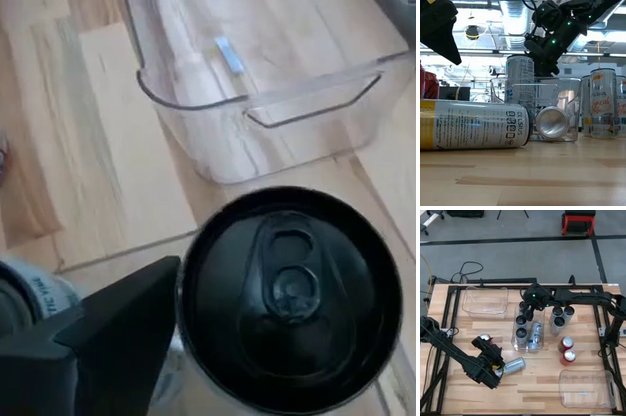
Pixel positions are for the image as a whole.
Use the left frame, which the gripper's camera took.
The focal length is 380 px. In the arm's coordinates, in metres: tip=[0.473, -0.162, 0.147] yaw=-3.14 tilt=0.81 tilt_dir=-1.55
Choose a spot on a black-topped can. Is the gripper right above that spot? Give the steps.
Black-topped can: pixel (288, 288)
Going straight down, the gripper lands at: (301, 274)
Offset right in the picture ≈ -0.005 m
Offset up in the picture ≈ -0.006 m
Picture right, in the arm's axes = (cos(yaw), sin(yaw)) = (cos(-3.14), sin(-3.14)) = (-1.000, -0.002)
Picture up, in the arm's axes = (-sin(yaw), cos(yaw)) = (0.002, -1.000)
Move = offset right × picture right + offset up × picture up = -0.005 × (-1.000, -0.002) + (-0.006) × (0.002, -1.000) = (0.005, 0.006) m
Goal = tip + move = (0.473, -0.162) + (0.005, 0.006) = (0.478, -0.156) m
Distance to move = √(0.005² + 0.006²) = 0.008 m
Lined up (within 0.02 m)? 0.008 < 0.02, so yes
